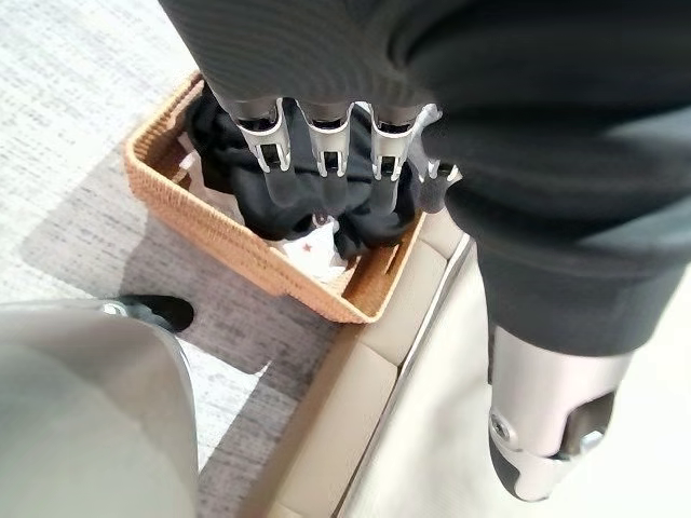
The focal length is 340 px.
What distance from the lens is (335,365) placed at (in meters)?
0.537

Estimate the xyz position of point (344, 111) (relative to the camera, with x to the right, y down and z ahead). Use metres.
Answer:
(-0.003, -0.068, 0.139)

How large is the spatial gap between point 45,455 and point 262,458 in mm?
503

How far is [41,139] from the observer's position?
0.504 metres

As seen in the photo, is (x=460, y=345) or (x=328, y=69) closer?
(x=328, y=69)

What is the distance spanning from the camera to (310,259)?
0.529 metres

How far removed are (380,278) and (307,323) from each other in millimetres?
224

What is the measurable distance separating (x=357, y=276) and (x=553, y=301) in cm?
52.4

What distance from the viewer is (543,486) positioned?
0.101 metres

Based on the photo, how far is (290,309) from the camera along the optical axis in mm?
662

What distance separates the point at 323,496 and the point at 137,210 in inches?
20.47

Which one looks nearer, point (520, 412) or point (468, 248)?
point (520, 412)

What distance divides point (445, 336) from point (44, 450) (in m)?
0.440

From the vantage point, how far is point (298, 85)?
0.082m

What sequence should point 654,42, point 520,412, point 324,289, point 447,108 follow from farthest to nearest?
point 324,289
point 520,412
point 447,108
point 654,42

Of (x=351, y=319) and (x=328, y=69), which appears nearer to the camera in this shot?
(x=328, y=69)

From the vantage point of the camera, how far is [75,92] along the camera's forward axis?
1.732 feet

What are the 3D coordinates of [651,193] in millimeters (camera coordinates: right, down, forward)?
(44, -12, 50)

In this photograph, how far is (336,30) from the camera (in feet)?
0.202

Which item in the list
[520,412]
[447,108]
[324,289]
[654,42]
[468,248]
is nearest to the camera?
[654,42]

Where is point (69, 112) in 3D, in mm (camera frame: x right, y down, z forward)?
(-439, -257, 522)

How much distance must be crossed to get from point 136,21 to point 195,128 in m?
0.338

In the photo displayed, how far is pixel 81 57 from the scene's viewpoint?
0.535 metres
